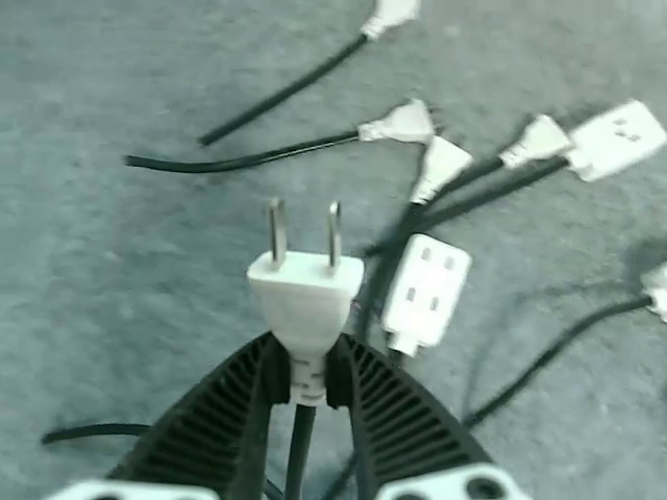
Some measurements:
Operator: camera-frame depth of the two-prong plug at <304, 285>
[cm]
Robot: 10.0 centimeters
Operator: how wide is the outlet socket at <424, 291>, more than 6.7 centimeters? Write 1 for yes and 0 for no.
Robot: 0
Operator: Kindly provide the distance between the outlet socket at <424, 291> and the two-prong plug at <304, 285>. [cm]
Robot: 13.4 centimeters
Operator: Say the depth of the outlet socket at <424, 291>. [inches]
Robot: 8.9 inches
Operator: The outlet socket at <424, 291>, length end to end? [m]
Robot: 0.057 meters
